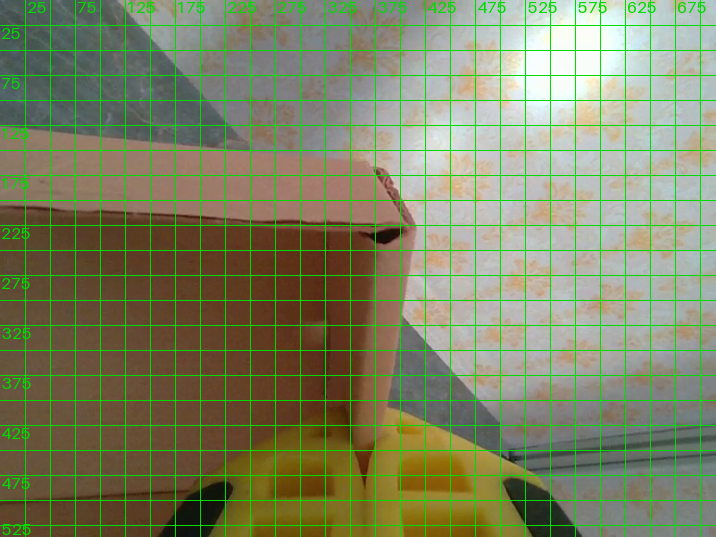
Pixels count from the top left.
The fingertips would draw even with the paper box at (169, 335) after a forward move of 0.03 m.
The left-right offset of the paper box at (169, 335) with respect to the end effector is 0.05 m left.
